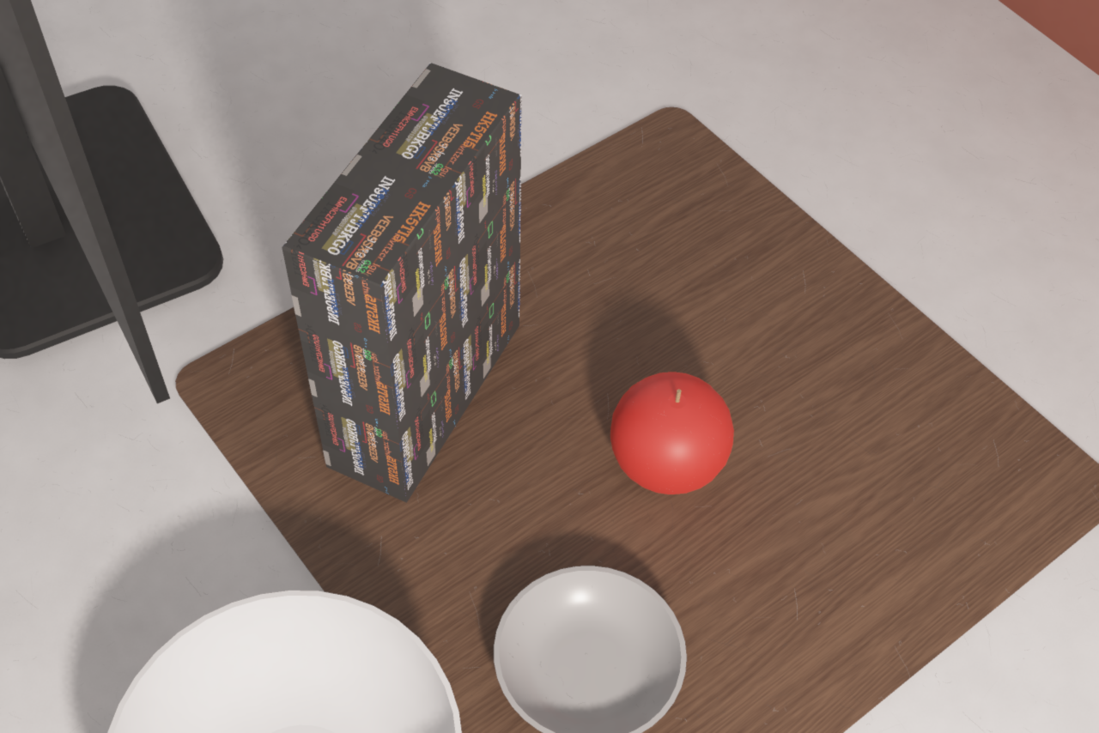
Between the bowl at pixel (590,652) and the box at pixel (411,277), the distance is 24.3cm.
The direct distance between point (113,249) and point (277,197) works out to 32.4cm.
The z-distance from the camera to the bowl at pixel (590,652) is 78.5cm.
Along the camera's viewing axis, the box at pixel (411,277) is 70.9cm out.
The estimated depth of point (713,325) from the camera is 93.3cm.
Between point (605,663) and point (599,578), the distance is 4.8cm.
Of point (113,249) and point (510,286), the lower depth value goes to point (113,249).
